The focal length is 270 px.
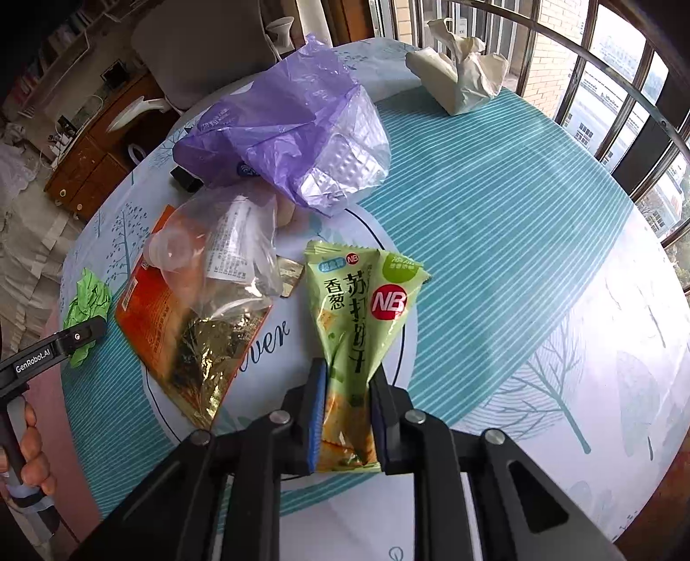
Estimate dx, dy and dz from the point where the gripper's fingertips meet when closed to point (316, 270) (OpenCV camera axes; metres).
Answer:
(-0.016, -0.050, 0.004)

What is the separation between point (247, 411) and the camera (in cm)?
13.1

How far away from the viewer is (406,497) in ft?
0.340

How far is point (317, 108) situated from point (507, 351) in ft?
0.552

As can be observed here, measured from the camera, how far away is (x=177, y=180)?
7.85 inches

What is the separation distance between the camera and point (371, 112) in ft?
0.454

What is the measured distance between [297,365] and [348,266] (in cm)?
5.8

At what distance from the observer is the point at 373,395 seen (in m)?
0.095

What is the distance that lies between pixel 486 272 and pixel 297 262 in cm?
10.8

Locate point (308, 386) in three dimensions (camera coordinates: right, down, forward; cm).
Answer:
(-1.5, 3.4, 9.6)

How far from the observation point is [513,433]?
0.103 m

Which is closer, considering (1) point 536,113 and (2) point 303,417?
(2) point 303,417

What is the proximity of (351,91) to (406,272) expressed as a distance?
4.66 inches

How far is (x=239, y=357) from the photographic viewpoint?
13.8 cm

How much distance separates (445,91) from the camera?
154 millimetres

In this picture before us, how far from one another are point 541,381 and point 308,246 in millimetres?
148

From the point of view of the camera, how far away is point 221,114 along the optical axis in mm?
115

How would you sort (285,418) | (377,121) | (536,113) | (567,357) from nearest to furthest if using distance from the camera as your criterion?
1. (285,418)
2. (567,357)
3. (377,121)
4. (536,113)

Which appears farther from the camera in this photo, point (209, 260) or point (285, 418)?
point (209, 260)

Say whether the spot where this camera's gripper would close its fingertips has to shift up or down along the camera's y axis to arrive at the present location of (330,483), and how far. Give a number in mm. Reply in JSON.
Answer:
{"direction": "down", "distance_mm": 60}

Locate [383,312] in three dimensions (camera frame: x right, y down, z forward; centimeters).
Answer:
(1.6, 0.7, 11.2)

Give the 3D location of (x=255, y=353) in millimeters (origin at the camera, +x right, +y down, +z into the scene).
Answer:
(-51, 32, 141)

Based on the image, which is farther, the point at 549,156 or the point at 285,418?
the point at 549,156

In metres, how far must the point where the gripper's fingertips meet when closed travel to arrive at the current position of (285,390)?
0.036

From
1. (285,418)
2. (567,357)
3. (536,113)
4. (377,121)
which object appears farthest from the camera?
(536,113)

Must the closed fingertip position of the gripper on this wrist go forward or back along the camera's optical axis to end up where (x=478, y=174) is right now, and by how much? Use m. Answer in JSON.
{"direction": "forward", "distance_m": 0.021}

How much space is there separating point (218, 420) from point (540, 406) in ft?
0.597
